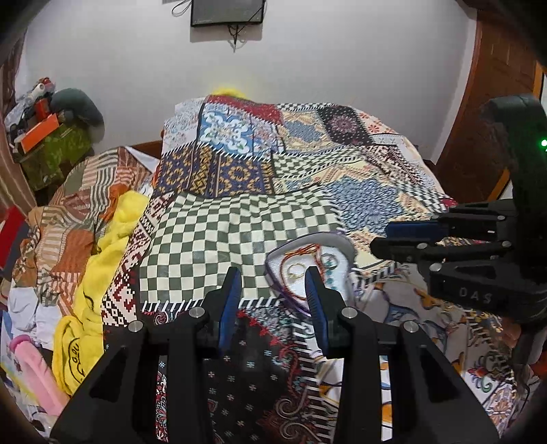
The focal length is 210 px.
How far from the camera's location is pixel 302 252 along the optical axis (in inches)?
8.79

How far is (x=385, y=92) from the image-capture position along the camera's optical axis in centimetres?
119.9

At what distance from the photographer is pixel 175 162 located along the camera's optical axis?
0.394 metres

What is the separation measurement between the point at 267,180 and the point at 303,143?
230 millimetres

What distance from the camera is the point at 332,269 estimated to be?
0.214 metres

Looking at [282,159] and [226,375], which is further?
[282,159]

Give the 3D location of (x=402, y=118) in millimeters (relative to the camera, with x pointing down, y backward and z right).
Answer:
(-857, -1373, 1080)

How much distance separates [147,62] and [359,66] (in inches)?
53.17

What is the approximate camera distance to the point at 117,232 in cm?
29.3

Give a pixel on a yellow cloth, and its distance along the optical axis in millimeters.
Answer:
(102, 259), 243 millimeters

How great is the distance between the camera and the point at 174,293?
20.4cm

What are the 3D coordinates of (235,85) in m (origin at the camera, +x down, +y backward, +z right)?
(-0.816, -1.075, -0.233)

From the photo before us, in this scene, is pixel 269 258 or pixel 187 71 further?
pixel 187 71

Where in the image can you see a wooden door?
[481,136]

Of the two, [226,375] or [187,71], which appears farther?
[187,71]

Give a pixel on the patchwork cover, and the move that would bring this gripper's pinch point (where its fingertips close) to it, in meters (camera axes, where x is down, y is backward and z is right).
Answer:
(239, 218), offset (-0.037, -0.147, -0.046)

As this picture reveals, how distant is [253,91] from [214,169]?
1028mm

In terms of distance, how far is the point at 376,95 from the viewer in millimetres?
1219

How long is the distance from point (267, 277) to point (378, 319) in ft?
0.431

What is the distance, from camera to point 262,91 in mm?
1136
